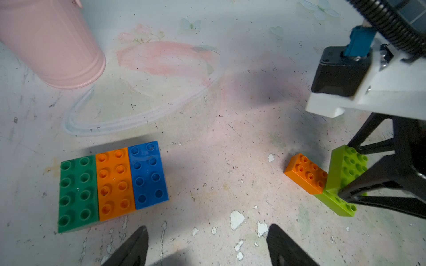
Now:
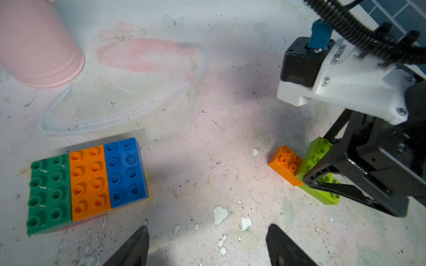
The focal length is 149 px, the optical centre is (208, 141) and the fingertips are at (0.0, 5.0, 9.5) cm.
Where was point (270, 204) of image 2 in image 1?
[285, 210]
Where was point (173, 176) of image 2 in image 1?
[190, 179]
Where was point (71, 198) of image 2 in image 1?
[97, 199]
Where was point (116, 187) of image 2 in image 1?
[140, 190]
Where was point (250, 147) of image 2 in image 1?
[266, 153]
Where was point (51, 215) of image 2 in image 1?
[80, 214]
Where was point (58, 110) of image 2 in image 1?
[80, 111]
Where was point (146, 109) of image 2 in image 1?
[164, 112]
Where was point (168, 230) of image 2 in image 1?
[186, 232]
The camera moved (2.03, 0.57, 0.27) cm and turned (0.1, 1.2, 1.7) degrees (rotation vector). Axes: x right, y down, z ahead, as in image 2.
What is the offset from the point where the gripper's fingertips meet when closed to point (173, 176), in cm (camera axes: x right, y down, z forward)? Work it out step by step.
Same point in image 1: (190, 179)
Lens distortion: small
Corrected for the turn = (190, 179) rotated by (-0.1, -1.2, -1.7) degrees = (188, 180)
Shift in x = 188 - 173 = 15 px
Pixels from centre = 188 - 208 = -20 px
Depth = (focal length * move right - pixels from centre * move ahead) / shift = (149 * 2.03 - (-20) * 0.27) / 15 = (302.47 - (-5.4)) / 15 = 307.87 / 15 = 20.5 cm
Right of the camera ~ -4.8 cm
Down from the camera ~ 4.4 cm
Offset = (right, down, depth) - fingertips = (-4.8, 4.4, 20.5) - (0.0, 5.0, 9.5) = (-4.8, -0.6, 11.0) cm
Between the fingers? no
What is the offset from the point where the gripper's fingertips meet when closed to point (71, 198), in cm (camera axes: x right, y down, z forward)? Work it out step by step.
Same point in image 1: (97, 199)
Lens distortion: small
Corrected for the turn = (97, 199) rotated by (-0.1, -1.2, -1.7) degrees = (94, 204)
Shift in x = 94 - 71 = 23 px
Pixels from centre = 94 - 208 = -114 px
Depth = (focal length * move right - pixels from centre * move ahead) / shift = (149 * 2.03 - (-114) * 0.27) / 23 = (302.47 - (-30.78)) / 23 = 333.25 / 23 = 14.5 cm
Right of the camera ~ -13.3 cm
Down from the camera ~ 5.1 cm
Offset = (right, down, depth) - fingertips = (-13.3, 5.1, 14.5) - (0.0, 5.0, 9.5) = (-13.3, 0.1, 5.0) cm
Between the fingers? no
